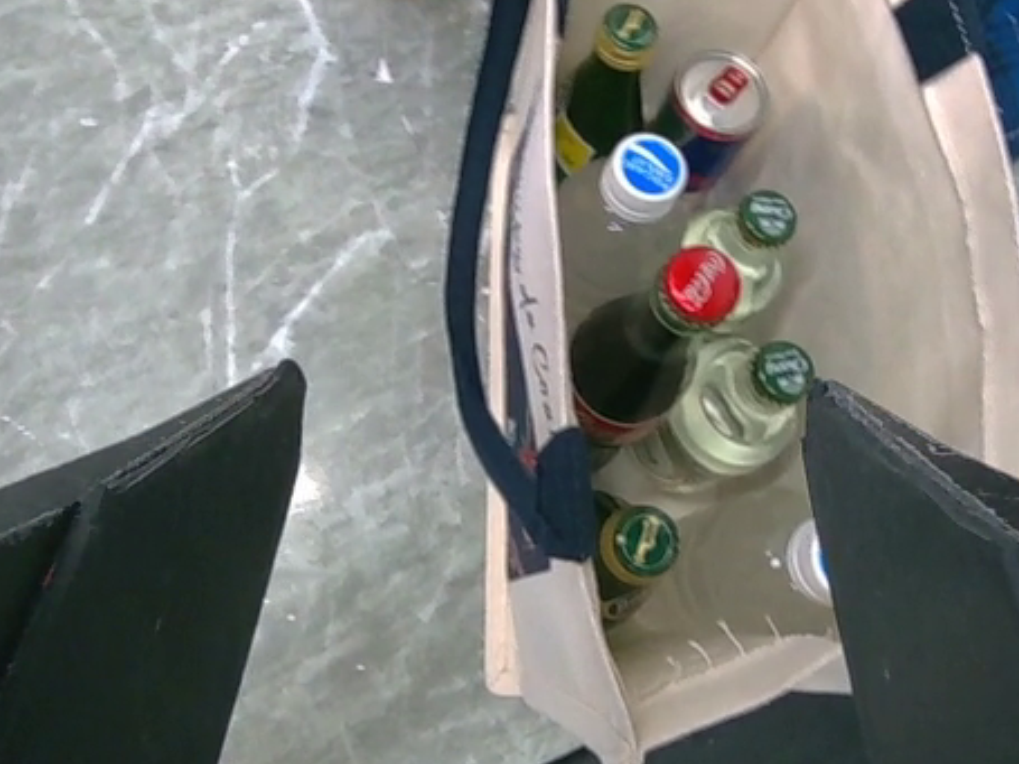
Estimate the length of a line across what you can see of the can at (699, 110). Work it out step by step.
Actual span ≈ 4.7 cm
Edges: (670, 88), (742, 143)
Apparent span = sqrt((742 - 670)^2 + (143 - 88)^2) = 91 px
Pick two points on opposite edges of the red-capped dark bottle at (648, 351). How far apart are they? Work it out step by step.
Actual span ≈ 4.5 cm
Edges: (592, 314), (684, 375)
Apparent span = sqrt((684 - 592)^2 + (375 - 314)^2) = 110 px
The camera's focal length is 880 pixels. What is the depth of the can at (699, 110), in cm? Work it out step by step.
Distance = focal length * actual span / apparent span = 880 * 4.7 / 91 = 45.5 cm
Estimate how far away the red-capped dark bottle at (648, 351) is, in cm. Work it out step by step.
Distance = focal length * actual span / apparent span = 880 * 4.5 / 110 = 36.0 cm
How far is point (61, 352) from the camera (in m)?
0.47
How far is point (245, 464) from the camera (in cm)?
12.4
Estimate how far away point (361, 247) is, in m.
0.53
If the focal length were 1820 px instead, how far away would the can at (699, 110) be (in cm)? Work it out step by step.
Distance = focal length * actual span / apparent span = 1820 * 4.7 / 91 = 94.0 cm
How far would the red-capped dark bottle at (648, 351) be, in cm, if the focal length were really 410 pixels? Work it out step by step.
Distance = focal length * actual span / apparent span = 410 * 4.5 / 110 = 16.8 cm
